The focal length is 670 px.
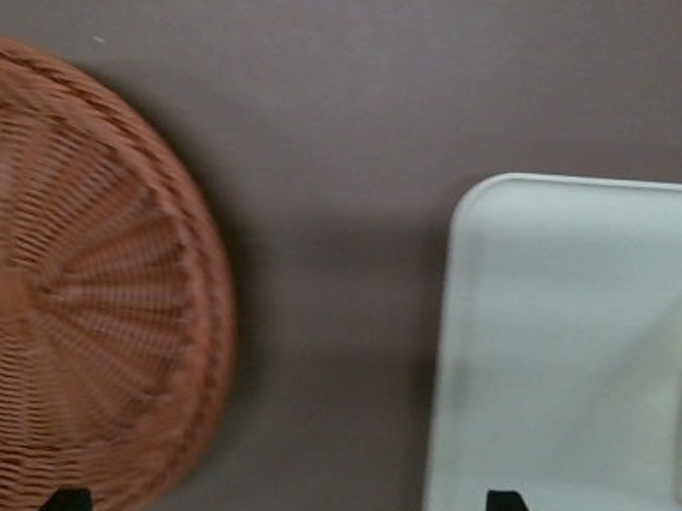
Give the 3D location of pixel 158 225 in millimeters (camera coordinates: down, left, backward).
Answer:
(-17, 106, -389)

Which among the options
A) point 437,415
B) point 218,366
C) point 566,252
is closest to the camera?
point 218,366

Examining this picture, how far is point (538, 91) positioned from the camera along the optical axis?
368mm

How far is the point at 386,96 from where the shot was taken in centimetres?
37.7

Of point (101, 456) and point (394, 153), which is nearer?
point (394, 153)

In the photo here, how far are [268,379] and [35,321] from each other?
151mm

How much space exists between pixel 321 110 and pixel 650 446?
11.16 inches

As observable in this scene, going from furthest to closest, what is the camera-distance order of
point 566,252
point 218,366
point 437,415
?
point 437,415 → point 566,252 → point 218,366

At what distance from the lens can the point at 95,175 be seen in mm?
390

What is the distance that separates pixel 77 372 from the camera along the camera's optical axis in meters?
0.420

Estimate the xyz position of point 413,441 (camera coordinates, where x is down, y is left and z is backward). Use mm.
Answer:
(118, -46, -417)

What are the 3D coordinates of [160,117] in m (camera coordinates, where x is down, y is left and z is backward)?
(-0.080, 0.105, -0.392)

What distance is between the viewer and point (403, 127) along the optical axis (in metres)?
0.380

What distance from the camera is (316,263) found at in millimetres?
400

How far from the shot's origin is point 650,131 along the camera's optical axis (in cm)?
36.6

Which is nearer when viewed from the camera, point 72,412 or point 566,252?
point 566,252

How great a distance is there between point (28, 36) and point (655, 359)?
414 mm

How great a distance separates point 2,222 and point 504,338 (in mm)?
312

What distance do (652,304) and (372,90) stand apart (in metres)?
0.203

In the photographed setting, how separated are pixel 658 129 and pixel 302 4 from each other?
207 millimetres

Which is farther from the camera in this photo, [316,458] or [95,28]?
[316,458]

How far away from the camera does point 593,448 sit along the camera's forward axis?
0.404m

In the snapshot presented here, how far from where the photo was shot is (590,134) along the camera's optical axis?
1.212ft
